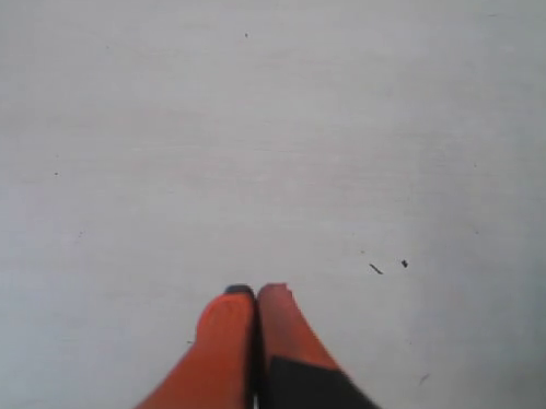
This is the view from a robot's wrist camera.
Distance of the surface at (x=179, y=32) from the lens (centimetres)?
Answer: It's roughly 35 cm from the lens.
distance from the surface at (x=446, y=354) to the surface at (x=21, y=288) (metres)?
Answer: Just about 0.23 m.
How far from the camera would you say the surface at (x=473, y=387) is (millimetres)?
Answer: 303 mm, roughly.
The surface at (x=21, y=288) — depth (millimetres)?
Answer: It's roughly 285 mm from the lens.
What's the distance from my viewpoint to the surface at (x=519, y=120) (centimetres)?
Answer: About 36 cm.
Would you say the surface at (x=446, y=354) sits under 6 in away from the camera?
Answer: nope
